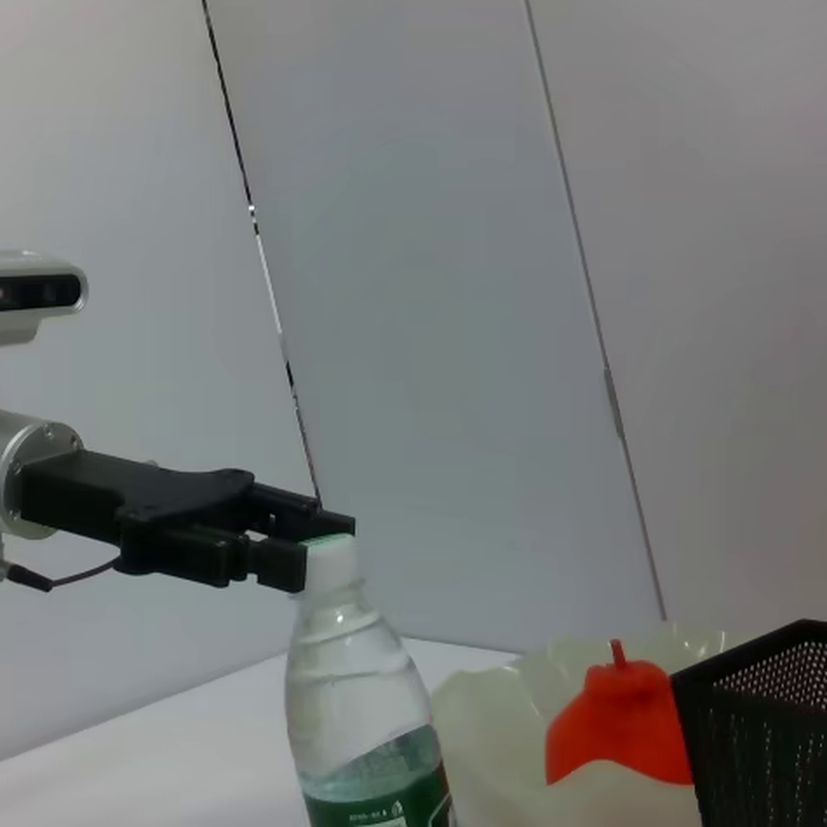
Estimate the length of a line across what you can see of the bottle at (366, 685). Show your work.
True span ≈ 5.8 cm
Edge pixels: (285, 703), (418, 675)
Apparent span = sqrt((418 - 285)^2 + (703 - 675)^2) = 136 px
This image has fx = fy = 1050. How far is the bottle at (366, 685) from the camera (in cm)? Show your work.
Distance from the camera = focal length * true span / apparent span = 1050 * 5.8 / 136 = 44.8 cm
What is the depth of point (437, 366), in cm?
87.9
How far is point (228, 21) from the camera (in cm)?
103.6
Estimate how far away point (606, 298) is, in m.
0.711
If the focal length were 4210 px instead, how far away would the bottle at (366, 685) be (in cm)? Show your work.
Distance from the camera = focal length * true span / apparent span = 4210 * 5.8 / 136 = 179.5 cm
